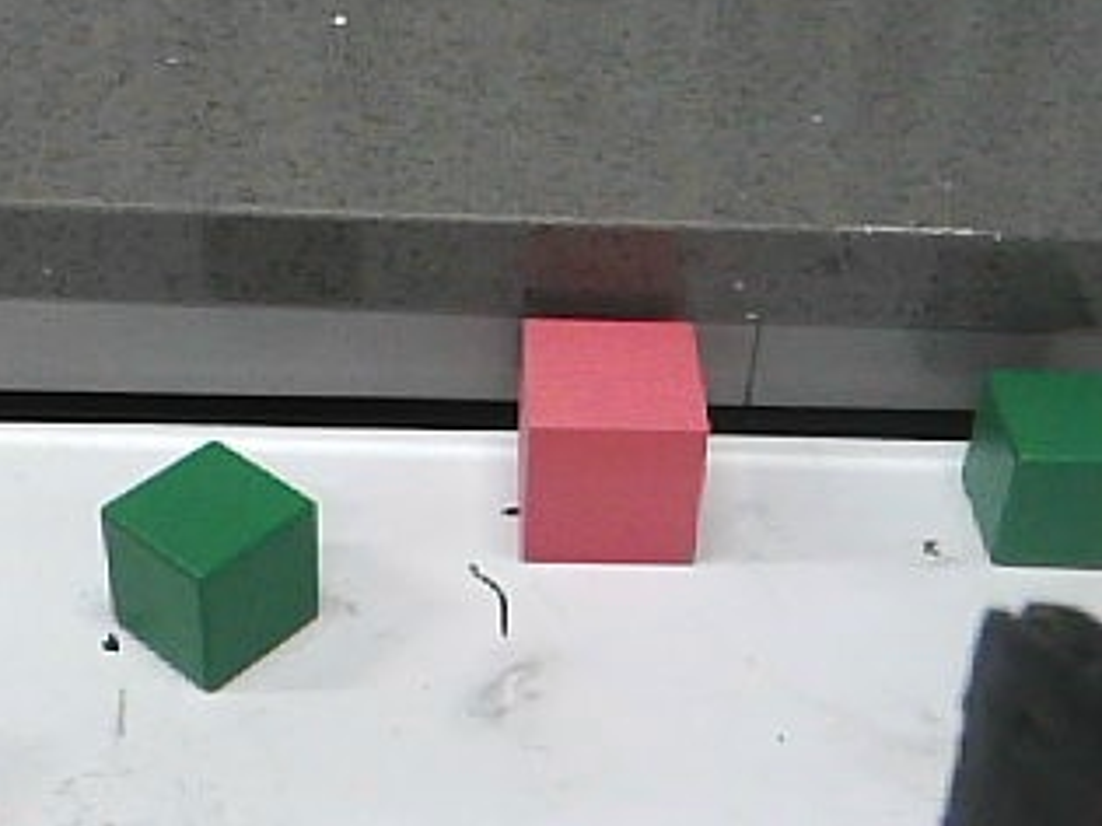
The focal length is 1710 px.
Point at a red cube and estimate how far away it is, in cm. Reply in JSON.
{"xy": [610, 390], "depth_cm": 56.5}
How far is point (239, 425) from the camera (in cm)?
64.5
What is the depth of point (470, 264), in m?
0.60
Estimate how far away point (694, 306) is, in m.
0.61
